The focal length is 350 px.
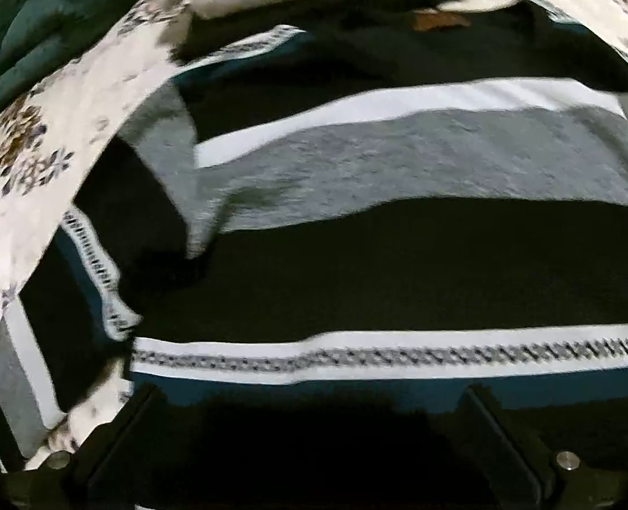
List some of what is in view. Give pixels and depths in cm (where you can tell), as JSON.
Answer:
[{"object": "teal blanket", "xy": [56, 8]}, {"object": "striped sweater", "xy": [423, 238], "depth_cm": 17.4}]

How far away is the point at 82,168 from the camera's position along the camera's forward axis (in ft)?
1.007

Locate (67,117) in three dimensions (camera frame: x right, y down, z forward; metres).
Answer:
(-0.332, -0.196, 0.368)

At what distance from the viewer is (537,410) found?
0.132 meters

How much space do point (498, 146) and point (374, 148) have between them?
0.073 metres

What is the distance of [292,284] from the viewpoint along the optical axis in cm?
18.7

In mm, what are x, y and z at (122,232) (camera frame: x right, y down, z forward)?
(-141, -19, 234)

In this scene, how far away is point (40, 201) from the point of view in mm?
318

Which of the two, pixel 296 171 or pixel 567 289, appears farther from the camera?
pixel 296 171

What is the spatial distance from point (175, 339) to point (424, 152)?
18.2 centimetres

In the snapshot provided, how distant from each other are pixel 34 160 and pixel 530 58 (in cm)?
56.5

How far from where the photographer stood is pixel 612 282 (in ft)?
0.447

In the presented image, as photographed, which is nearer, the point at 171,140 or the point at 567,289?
the point at 567,289

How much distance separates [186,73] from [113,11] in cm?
42.1

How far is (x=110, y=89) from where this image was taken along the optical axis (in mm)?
353

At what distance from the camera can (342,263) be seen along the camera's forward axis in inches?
7.20

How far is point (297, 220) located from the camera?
0.652 ft

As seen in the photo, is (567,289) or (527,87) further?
(527,87)
